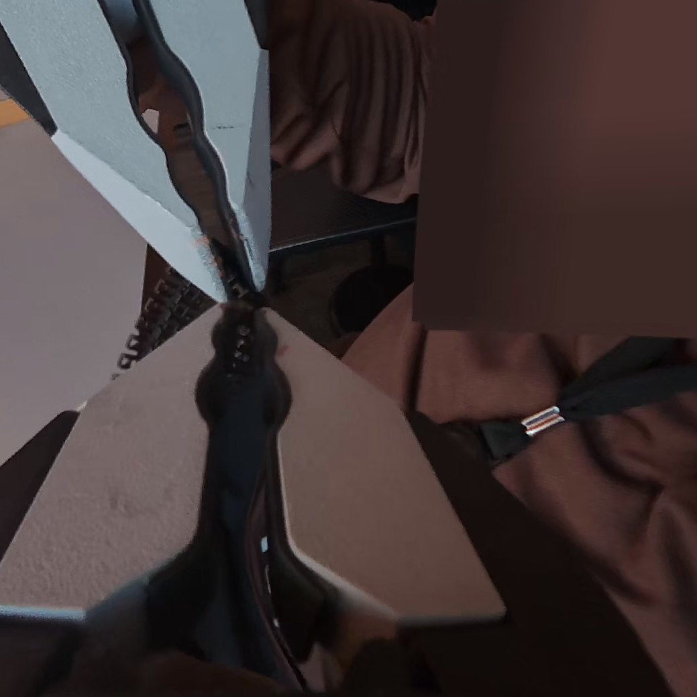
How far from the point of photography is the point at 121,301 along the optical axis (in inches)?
14.44

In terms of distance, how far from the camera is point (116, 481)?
0.248 feet

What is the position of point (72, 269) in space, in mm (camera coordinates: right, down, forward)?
(-219, -63, 391)

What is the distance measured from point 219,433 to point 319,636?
0.338 metres

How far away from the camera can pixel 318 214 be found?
1.490 feet

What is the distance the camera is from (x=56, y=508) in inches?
2.75

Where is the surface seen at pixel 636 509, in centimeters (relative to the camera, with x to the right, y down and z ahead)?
(10.2, 6.0, 22.4)

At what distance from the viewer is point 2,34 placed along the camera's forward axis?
0.401 feet

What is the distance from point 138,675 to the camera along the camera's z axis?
5.7 cm

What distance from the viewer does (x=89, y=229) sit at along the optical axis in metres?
0.414

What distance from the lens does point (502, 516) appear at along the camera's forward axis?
0.267ft

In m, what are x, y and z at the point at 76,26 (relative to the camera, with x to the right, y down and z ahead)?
(-0.070, -0.082, 0.128)

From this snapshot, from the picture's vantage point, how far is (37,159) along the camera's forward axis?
0.480 meters
